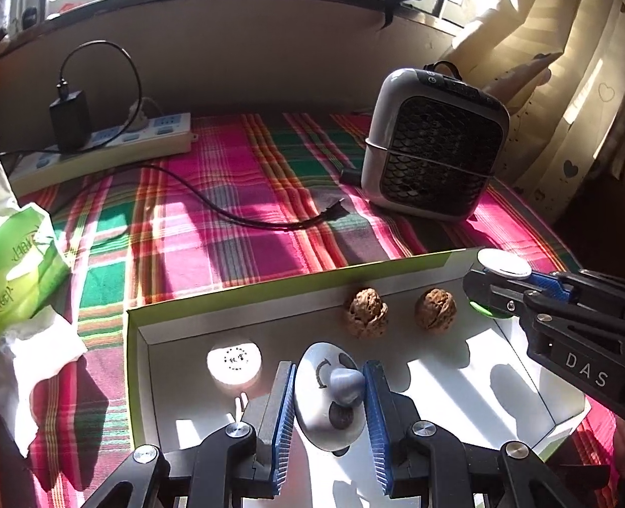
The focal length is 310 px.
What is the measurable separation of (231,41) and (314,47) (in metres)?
0.134

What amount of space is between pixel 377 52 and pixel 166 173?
0.418m

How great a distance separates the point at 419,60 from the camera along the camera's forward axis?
0.486 metres

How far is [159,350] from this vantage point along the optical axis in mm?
155

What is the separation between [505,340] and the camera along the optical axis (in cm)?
19.1

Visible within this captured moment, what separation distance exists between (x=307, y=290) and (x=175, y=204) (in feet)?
0.507

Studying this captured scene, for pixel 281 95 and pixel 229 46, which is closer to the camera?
pixel 229 46

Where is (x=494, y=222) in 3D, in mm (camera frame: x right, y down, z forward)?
(210, -42, 316)

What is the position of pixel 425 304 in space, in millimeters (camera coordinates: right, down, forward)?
(70, 30, 181)

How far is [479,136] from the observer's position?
217 millimetres

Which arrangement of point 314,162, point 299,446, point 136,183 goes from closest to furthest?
point 299,446
point 136,183
point 314,162

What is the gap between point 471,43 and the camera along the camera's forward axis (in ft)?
1.298

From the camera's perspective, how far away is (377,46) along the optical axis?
17.88 inches

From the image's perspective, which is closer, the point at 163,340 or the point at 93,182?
the point at 163,340

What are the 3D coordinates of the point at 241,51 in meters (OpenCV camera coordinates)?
(-0.115, -0.324, 0.406)

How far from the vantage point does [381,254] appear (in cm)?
23.8

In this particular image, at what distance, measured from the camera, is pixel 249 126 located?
0.394 metres

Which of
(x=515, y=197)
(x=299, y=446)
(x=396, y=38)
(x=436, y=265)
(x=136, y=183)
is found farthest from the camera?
(x=396, y=38)

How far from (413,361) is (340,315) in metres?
0.054

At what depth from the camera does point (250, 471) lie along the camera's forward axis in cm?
6.2

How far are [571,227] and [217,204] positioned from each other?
1015 millimetres

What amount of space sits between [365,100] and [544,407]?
1.784 feet

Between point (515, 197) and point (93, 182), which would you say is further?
point (515, 197)
